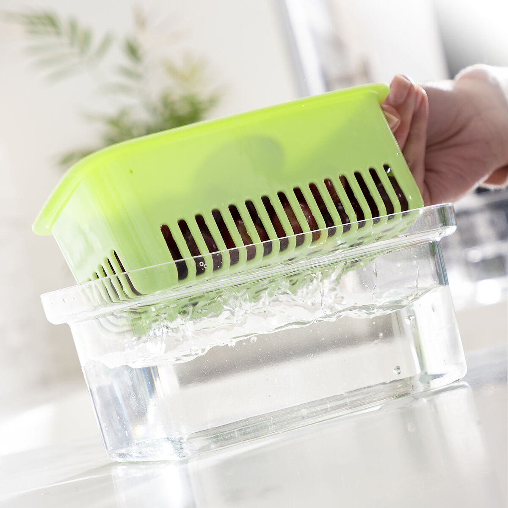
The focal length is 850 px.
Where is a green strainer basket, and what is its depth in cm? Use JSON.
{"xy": [231, 191], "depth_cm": 39.9}
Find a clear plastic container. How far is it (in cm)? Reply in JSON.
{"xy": [267, 338], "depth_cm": 39.4}
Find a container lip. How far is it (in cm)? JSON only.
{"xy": [284, 263], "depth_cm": 39.7}
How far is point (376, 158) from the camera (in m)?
0.42
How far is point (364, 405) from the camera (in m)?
0.41
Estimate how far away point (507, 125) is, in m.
0.58
